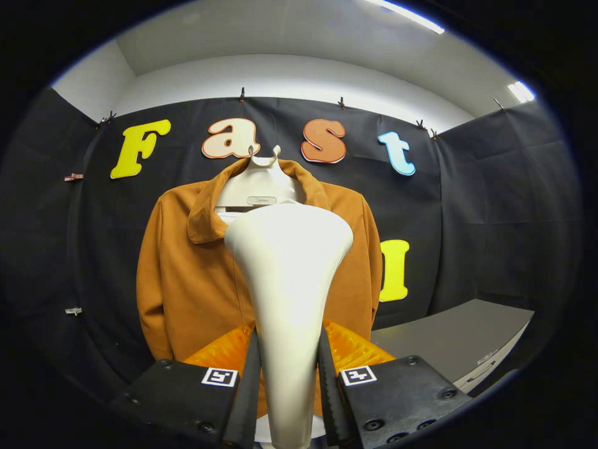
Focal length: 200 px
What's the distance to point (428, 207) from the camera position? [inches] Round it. 37 in.
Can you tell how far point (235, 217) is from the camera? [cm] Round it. 29 cm.
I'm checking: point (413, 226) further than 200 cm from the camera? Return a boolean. False
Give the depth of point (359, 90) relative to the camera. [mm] 990 mm.
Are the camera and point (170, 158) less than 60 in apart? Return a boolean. True
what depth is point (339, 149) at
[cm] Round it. 83 cm.
